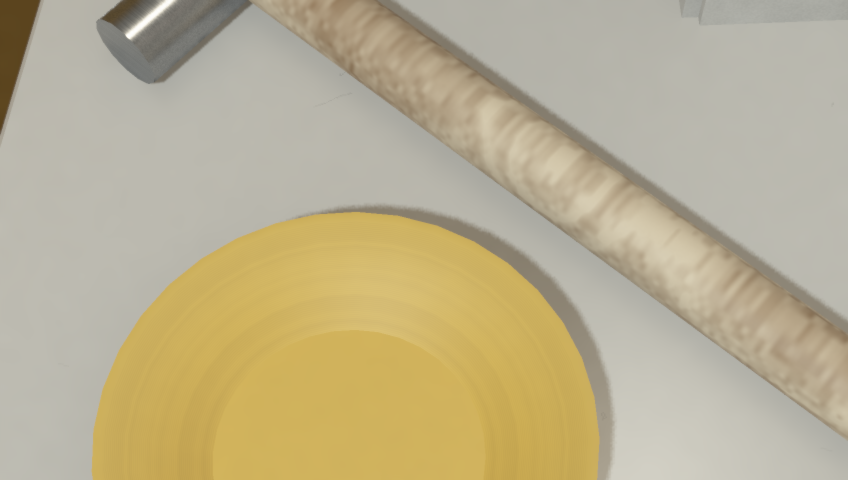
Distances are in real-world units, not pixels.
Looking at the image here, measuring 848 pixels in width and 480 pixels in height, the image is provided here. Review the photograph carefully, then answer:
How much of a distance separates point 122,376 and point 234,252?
5.0 cm

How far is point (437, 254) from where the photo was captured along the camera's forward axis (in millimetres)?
445

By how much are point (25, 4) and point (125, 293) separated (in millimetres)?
751

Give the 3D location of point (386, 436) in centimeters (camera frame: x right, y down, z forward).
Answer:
(-1.1, 5.7, 43.3)

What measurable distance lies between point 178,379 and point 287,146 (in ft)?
0.300

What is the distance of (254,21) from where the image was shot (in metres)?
0.508

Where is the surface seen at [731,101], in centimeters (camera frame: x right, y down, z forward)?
(10.1, -4.6, 49.0)

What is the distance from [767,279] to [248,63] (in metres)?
0.186

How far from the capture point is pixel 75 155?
19.05 inches

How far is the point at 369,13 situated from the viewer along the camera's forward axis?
0.478 meters

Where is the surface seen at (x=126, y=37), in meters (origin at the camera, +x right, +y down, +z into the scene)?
(-0.095, -0.065, 0.475)

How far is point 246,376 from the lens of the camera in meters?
0.443

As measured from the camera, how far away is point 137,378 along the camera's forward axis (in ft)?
1.403

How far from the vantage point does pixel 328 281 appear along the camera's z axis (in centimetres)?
44.9

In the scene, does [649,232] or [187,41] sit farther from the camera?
[187,41]

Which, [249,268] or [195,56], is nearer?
[249,268]

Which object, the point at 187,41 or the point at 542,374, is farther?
the point at 187,41

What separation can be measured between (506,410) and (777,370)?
7.8cm

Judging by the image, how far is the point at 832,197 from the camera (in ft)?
1.552

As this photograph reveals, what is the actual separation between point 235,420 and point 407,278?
2.60 inches

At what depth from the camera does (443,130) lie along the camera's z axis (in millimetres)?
467
